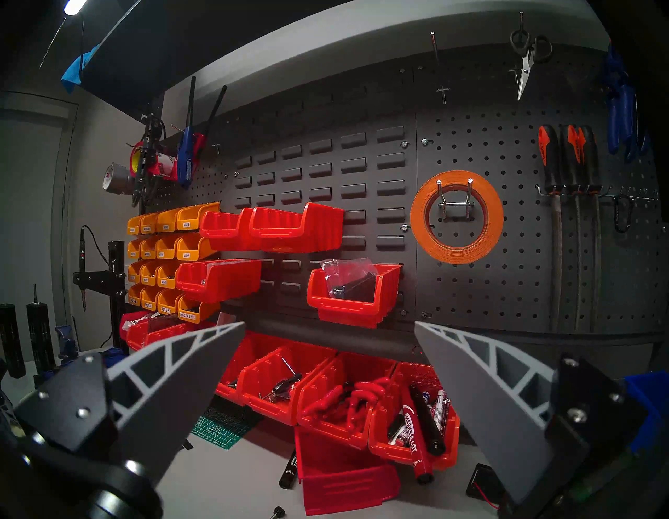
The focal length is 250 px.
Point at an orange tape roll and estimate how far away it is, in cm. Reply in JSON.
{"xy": [454, 181], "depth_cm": 30.4}
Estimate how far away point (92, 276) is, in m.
0.62
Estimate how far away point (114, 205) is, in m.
1.21
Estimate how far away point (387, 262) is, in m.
0.47
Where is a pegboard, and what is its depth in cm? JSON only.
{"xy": [324, 141], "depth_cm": 51.6}
